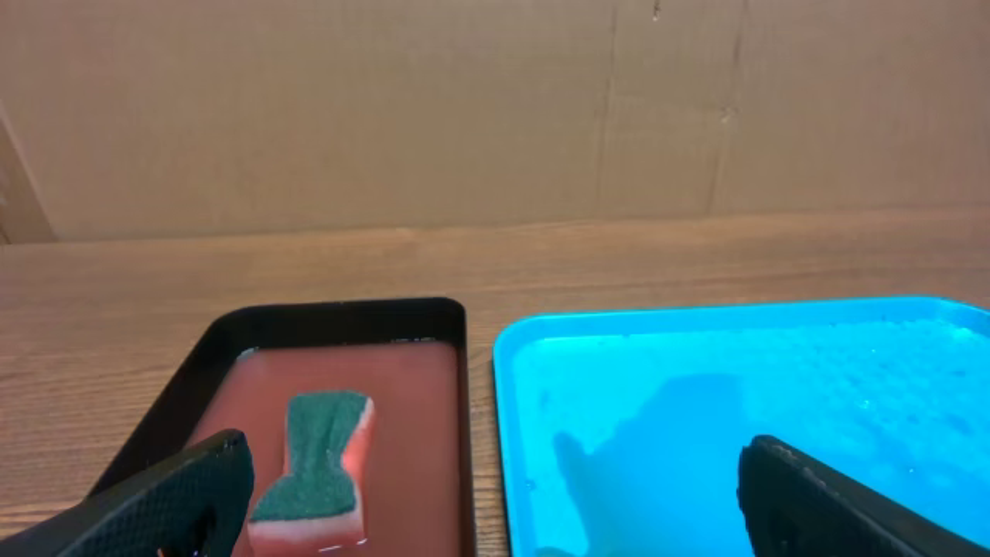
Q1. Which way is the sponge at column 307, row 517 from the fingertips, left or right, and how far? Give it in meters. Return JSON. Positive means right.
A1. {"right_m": -0.09}

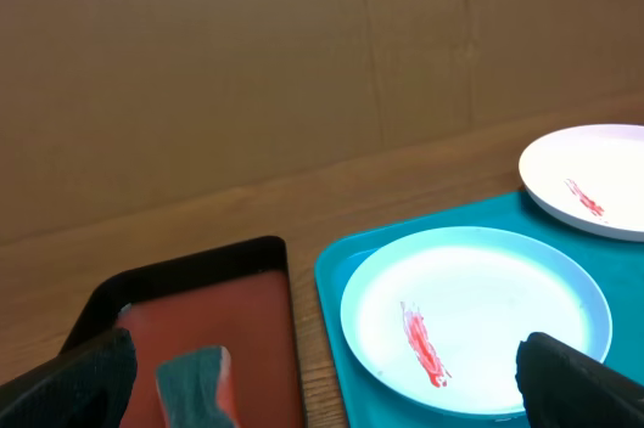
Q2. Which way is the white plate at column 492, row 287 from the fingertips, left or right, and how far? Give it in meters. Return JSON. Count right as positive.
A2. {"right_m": 0.13}

